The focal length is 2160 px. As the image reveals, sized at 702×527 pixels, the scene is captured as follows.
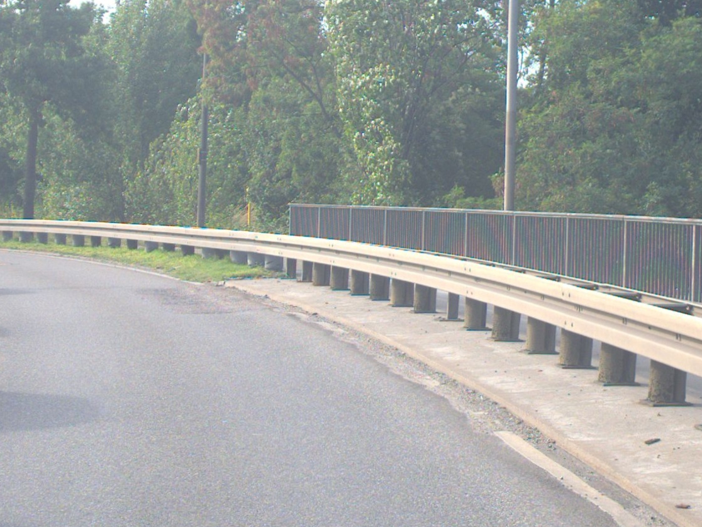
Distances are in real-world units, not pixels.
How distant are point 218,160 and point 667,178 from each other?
37404mm

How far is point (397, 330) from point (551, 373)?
4.75 meters

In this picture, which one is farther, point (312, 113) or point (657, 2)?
point (312, 113)

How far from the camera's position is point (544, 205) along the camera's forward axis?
3370 cm

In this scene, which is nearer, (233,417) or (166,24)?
(233,417)

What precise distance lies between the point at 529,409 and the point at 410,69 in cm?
2463

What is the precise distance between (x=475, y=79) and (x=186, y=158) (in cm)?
2033

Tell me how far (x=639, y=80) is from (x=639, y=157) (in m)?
1.10

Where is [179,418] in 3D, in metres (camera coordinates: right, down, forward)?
(-1.09, 0.98, 13.81)

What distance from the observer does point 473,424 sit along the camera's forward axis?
13.1 meters

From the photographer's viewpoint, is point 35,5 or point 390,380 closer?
point 390,380

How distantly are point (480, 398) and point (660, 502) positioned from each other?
15.3 ft

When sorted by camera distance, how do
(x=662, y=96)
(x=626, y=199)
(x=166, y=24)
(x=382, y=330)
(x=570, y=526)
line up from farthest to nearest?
(x=166, y=24)
(x=662, y=96)
(x=626, y=199)
(x=382, y=330)
(x=570, y=526)

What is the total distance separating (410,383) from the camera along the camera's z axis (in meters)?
15.6

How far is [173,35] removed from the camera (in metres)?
70.1

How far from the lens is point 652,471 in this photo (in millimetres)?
10571

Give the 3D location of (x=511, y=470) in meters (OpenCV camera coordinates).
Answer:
(0.82, 1.05, 11.02)

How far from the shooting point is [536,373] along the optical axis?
1556 centimetres

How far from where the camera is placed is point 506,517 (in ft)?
31.6

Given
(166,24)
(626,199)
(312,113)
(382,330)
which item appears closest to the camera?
(382,330)

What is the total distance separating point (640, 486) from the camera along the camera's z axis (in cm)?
1015

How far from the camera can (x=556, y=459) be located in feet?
37.4

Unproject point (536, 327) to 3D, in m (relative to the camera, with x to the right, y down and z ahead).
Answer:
(1.58, 0.54, 18.43)
